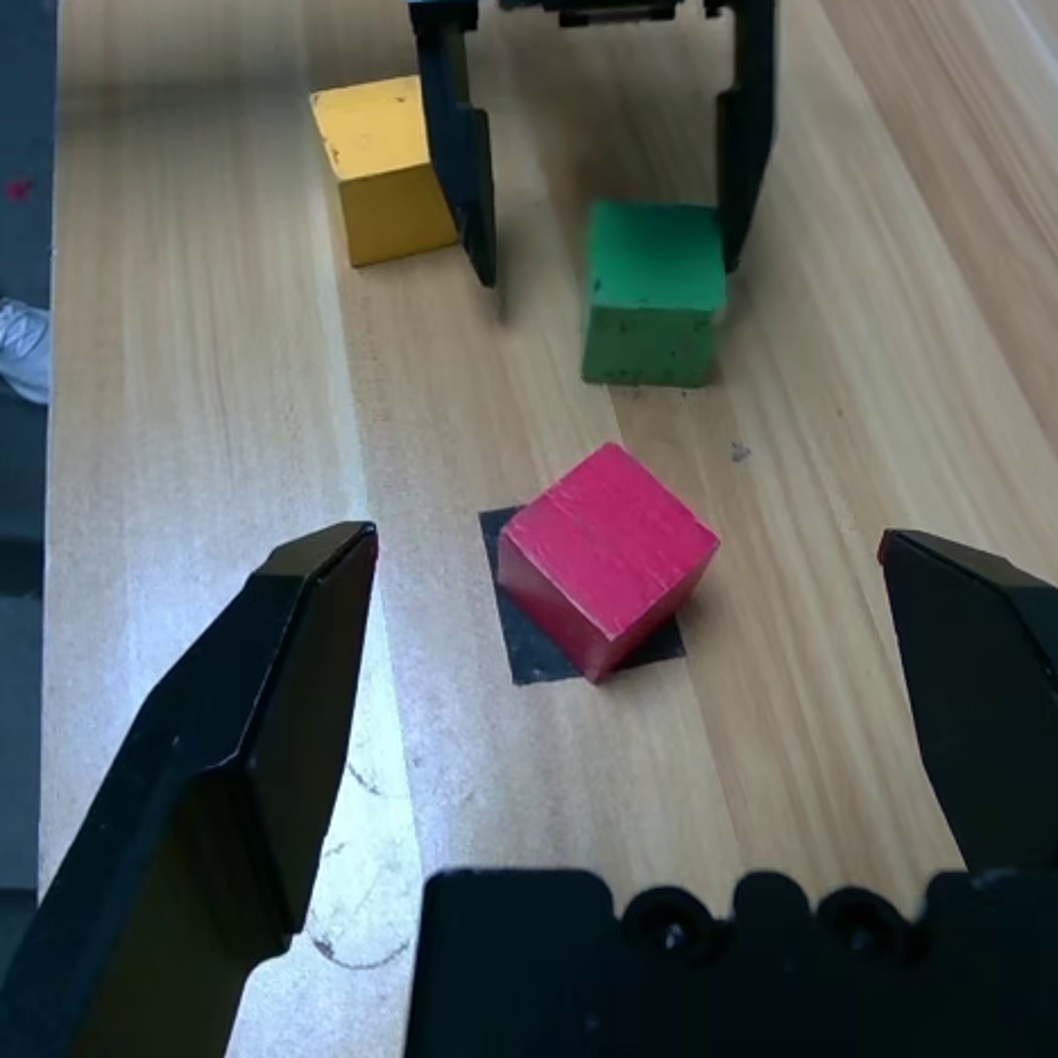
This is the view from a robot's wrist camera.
Sliding the yellow block located at 372,123 straight sideways in the image until it meets the red block located at 603,558, which direction would it travel: left or right?

Right

If I drag the green block located at 653,254 straight away from the yellow block located at 372,123, which way does it move in the image, left or right?

Right

Cropping away the upper part of the picture bit by bit, which of the yellow block located at 372,123 or the red block located at 603,558 is the last to remain?

The red block

